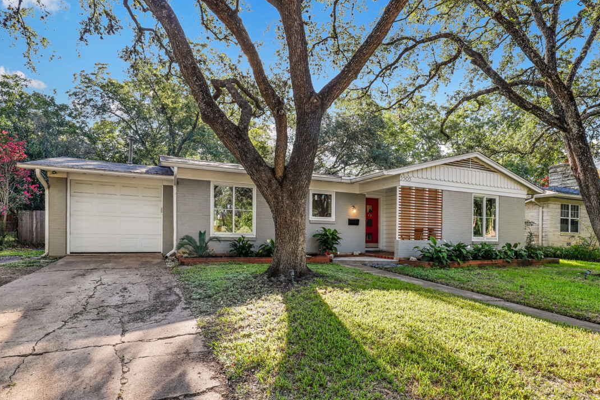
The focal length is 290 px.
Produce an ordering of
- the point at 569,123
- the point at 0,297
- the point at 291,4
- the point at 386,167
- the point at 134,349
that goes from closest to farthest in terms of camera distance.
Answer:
the point at 134,349, the point at 0,297, the point at 291,4, the point at 569,123, the point at 386,167

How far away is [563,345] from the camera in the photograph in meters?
3.00

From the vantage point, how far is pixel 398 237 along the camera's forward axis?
30.3 ft

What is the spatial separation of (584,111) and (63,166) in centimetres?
1503

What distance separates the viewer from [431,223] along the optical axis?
9.74 m

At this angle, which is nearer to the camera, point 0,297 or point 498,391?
point 498,391

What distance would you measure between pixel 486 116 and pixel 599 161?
27.0 ft

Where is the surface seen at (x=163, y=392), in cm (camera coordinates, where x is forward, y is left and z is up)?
(210, 100, -141)

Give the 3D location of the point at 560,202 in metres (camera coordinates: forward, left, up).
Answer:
(13.70, -12.16, -0.11)

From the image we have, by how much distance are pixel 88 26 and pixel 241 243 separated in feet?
22.5

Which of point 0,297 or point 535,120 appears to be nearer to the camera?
point 0,297

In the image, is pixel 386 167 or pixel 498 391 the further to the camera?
pixel 386 167

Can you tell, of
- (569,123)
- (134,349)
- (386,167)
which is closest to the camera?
(134,349)

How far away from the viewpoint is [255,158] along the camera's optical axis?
527 centimetres

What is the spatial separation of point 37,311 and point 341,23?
29.7 feet

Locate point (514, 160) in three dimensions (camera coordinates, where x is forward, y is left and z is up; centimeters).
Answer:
(1935, -1411, 259)

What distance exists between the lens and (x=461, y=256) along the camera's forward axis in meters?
8.98

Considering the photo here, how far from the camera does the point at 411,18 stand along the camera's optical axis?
8.84 metres

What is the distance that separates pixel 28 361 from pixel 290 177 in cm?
407

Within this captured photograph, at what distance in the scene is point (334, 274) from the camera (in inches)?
241

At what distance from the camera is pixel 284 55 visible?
848cm

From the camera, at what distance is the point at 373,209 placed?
1135 cm

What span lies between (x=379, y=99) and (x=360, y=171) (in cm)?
897
